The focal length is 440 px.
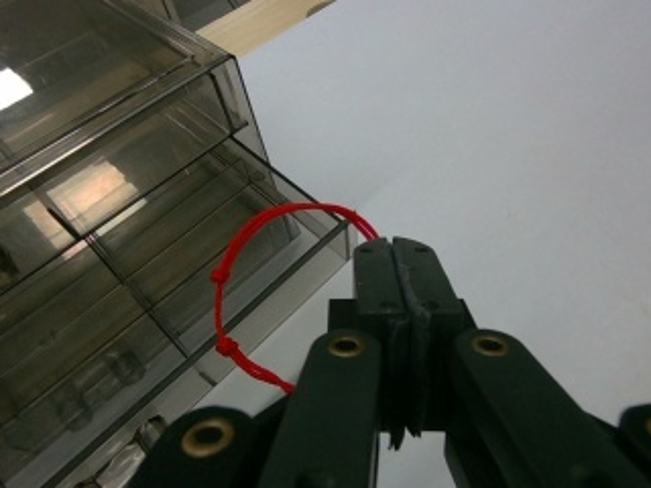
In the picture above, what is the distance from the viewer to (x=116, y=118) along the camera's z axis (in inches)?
5.97

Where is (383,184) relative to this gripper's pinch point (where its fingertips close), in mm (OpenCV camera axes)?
(18, -44, 152)

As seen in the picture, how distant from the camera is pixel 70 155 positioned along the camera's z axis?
146 millimetres

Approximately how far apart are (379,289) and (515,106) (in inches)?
10.06

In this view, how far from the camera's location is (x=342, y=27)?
0.366 meters

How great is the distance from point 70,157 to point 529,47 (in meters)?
0.320

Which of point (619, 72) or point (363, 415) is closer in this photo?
point (363, 415)

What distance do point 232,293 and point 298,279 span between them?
0.256 feet

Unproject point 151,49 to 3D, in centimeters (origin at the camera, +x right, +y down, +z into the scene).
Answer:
(-7.1, -8.0, 18.7)

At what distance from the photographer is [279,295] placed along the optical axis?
6.39 inches

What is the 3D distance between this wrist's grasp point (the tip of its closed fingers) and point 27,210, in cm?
12.0

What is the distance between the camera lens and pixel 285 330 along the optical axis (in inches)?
8.62

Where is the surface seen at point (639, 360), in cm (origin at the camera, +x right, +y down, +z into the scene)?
(14.2, 5.3, 18.9)

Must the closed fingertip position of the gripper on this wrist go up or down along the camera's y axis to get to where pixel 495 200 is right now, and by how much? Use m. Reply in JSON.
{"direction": "up", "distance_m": 0.033}

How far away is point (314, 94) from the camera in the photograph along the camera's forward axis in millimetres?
321

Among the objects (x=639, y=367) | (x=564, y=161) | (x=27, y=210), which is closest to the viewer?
(x=27, y=210)

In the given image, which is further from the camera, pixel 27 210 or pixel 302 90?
pixel 302 90

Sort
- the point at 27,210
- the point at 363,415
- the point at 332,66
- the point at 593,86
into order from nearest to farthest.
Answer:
the point at 363,415 → the point at 27,210 → the point at 593,86 → the point at 332,66

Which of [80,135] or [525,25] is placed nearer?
[80,135]

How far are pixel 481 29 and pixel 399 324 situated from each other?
0.342 m

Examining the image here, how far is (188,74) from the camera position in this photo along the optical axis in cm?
16.1

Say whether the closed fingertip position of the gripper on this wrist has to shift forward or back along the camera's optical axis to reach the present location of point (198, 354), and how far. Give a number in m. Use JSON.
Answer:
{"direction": "forward", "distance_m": 0.035}

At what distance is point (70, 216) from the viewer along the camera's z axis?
6.30 inches

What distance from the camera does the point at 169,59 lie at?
175mm

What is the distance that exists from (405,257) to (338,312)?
0.080ft

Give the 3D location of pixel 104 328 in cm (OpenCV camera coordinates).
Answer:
(-10.0, 3.8, 20.7)

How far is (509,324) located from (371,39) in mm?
254
